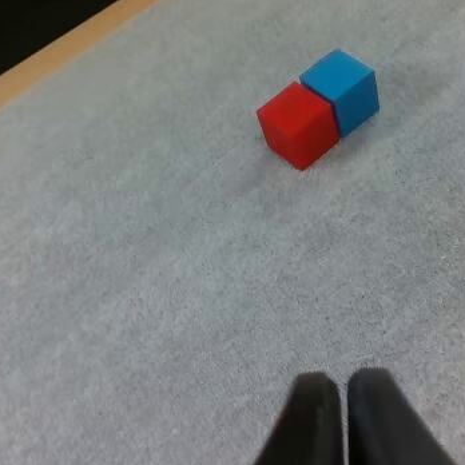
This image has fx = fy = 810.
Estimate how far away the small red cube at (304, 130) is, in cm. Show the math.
Real span: about 5.1 cm
Edge pixels: (275, 97), (323, 152)
Apparent span = sqrt((323 - 275)^2 + (152 - 97)^2) = 73 px
Depth = focal length * real span / apparent span = 810 * 5.1 / 73 = 56.6 cm
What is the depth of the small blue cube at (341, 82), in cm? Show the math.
Real span: about 5.4 cm
Edge pixels: (323, 57), (368, 118)
Apparent span = sqrt((368 - 323)^2 + (118 - 57)^2) = 76 px
Depth = focal length * real span / apparent span = 810 * 5.4 / 76 = 57.6 cm
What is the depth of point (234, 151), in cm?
59.5
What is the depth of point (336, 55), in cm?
58.5
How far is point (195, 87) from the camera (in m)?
0.648
